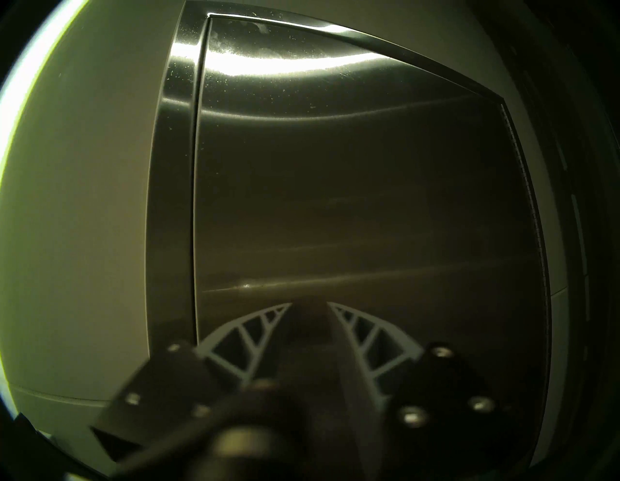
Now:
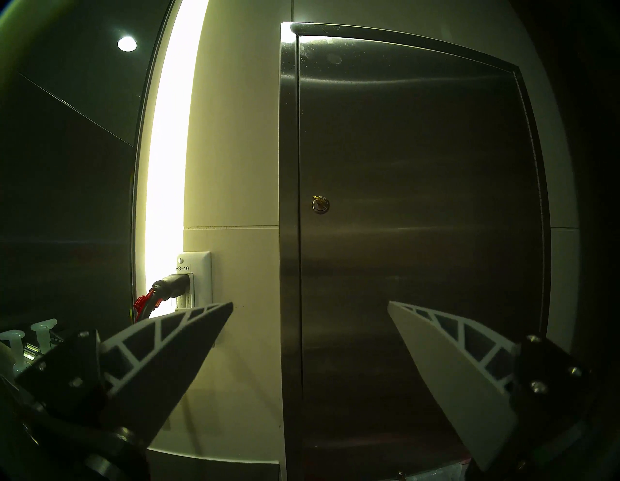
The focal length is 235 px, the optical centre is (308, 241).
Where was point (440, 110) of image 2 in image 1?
[286, 139]
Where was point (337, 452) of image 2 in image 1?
out of view
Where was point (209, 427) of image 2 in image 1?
out of view
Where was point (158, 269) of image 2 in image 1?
out of view
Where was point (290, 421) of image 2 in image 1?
out of view
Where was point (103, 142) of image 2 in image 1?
out of view
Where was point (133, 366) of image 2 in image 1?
on the gripper
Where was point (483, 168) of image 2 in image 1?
[369, 252]
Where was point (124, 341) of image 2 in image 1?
on the gripper
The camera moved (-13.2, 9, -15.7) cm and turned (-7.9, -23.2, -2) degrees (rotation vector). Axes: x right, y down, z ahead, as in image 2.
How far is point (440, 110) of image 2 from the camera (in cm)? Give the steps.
In image 1: (286, 139)
Lens distortion: too large to triangulate
Depth ≈ 29.7 cm
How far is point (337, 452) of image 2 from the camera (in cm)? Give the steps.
In image 1: out of view, so can't triangulate
Depth ≈ 28.8 cm
